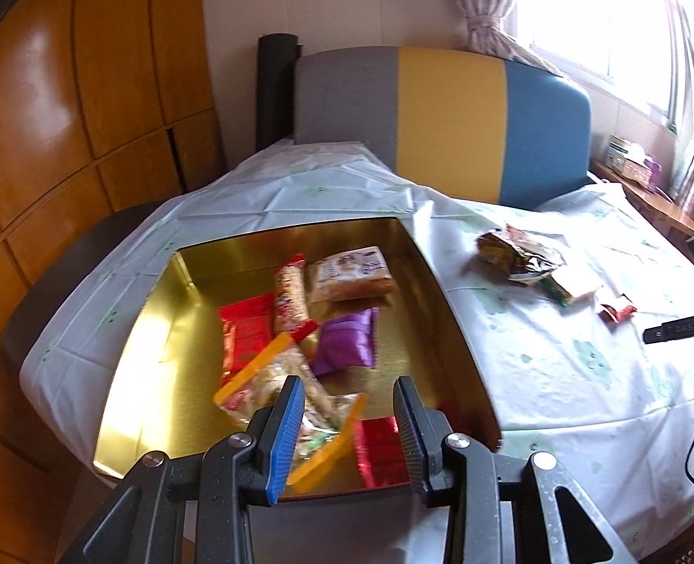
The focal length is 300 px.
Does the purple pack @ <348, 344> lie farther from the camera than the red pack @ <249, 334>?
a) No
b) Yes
a
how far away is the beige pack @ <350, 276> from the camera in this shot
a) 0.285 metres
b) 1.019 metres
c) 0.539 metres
a
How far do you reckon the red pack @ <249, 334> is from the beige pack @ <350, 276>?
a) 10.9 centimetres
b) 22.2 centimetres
a
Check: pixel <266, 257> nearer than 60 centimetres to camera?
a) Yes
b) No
a
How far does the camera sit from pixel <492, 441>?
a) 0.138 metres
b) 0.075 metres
a
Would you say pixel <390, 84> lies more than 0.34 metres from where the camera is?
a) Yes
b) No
a
